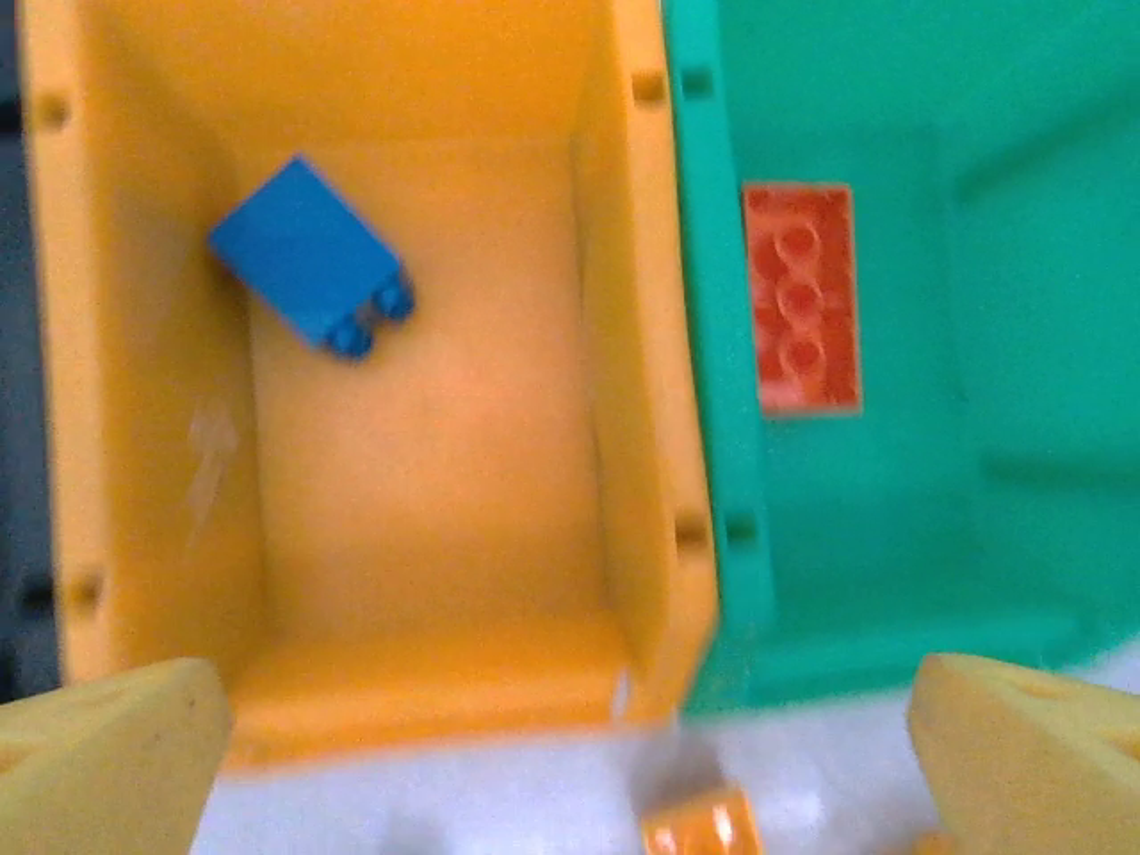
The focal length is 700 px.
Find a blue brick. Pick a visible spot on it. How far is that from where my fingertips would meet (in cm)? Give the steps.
Where the fingertips would meet: at (565, 694), depth ≈ 9.3 cm
Blue brick: at (309, 252), depth ≈ 17.4 cm
Forward = object depth − fingertip depth = 17.4 − 9.3 = 8.1 cm
Right of the fingertips ≈ -6.3 cm
Down from the fingertips ≈ -7.9 cm
Straight-line distance = √(forward² + right² + down²) = √(8.1² + (-6.3)² + (-7.9)²) = 13.0 cm
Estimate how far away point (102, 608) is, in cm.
12.6
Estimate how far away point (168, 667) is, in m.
0.084
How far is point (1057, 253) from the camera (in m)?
0.183
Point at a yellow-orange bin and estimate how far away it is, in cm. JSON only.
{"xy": [428, 499], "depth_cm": 20.7}
